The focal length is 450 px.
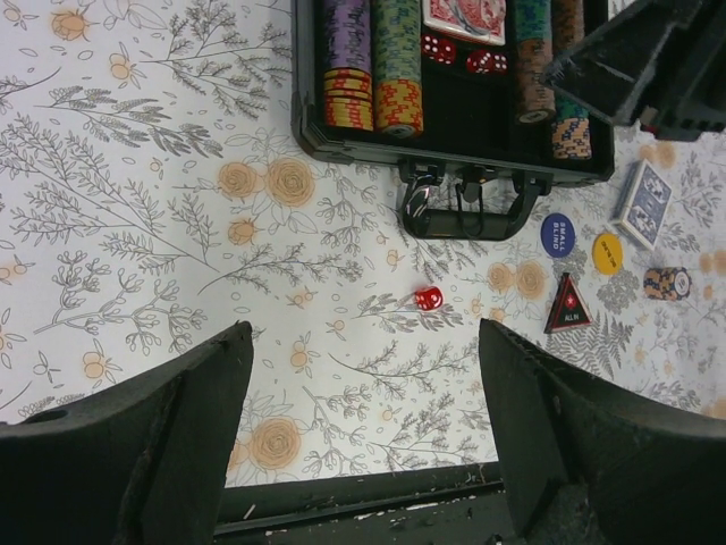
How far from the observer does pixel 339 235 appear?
0.37m

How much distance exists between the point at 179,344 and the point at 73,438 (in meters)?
0.27

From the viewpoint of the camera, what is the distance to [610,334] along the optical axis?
1.659 ft

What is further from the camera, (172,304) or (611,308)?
(611,308)

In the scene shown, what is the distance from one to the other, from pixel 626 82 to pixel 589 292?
0.959 ft

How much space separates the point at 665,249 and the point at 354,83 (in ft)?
1.51

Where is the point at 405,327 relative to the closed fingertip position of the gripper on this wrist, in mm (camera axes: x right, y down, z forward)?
(33, 27, 242)

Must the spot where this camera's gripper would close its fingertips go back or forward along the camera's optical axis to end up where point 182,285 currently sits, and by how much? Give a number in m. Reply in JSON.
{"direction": "forward", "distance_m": 0.165}

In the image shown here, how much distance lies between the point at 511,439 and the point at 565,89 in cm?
25.5

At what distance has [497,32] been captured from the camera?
0.42m

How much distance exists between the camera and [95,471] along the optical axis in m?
0.06

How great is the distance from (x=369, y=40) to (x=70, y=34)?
0.20 meters

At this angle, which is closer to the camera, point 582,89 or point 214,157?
point 582,89

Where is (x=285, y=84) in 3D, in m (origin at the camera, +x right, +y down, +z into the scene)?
(-0.067, -0.150, 0.352)

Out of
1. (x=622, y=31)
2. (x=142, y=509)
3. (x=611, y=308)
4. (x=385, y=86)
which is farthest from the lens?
(x=611, y=308)

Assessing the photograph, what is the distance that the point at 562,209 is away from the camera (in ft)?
1.57

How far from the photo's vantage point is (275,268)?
34.3cm

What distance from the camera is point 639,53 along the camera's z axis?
0.804 ft

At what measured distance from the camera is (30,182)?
0.911 feet

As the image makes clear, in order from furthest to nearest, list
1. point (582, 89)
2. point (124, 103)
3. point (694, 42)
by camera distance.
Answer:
point (124, 103)
point (582, 89)
point (694, 42)

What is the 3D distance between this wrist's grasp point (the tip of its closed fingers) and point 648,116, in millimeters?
211

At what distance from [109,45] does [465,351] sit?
371 millimetres

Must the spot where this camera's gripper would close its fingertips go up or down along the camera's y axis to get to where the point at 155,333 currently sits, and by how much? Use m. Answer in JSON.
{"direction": "down", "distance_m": 0.021}

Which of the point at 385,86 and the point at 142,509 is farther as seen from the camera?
the point at 385,86

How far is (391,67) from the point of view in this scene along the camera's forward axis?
34.5 cm

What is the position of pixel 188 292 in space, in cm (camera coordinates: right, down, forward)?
(-12.9, 1.3, 31.6)

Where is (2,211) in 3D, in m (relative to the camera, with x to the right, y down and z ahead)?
(-0.226, -0.038, 0.271)
